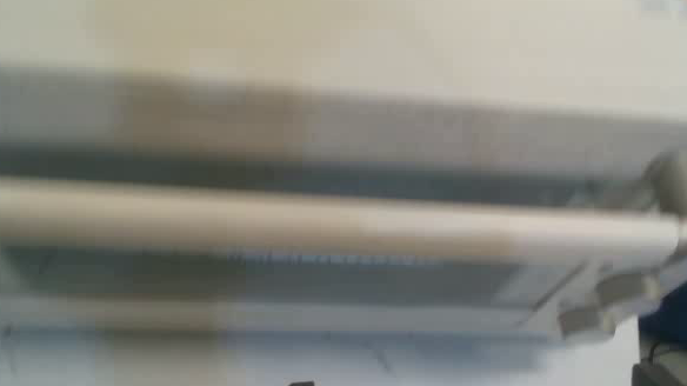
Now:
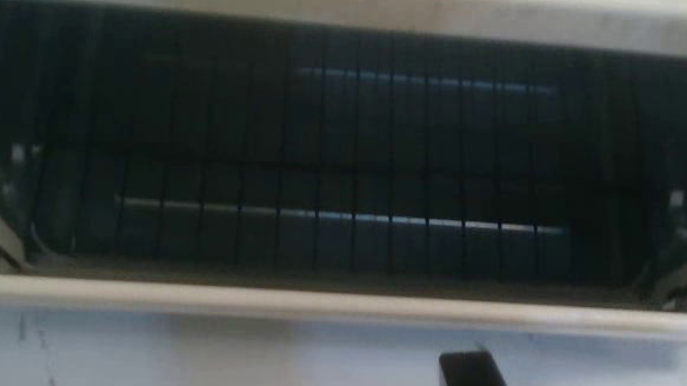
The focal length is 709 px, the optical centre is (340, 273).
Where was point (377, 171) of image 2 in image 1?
hidden
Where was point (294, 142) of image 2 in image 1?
hidden
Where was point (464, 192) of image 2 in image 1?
hidden
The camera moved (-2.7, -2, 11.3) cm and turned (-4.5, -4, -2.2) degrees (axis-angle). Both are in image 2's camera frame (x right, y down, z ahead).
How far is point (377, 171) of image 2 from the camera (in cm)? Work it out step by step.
Same point in image 1: hidden, so can't triangulate
Depth by eye ≈ 46.2 cm
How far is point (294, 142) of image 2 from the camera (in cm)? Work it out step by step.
Same point in image 1: hidden, so can't triangulate
Depth by eye ≈ 46.0 cm
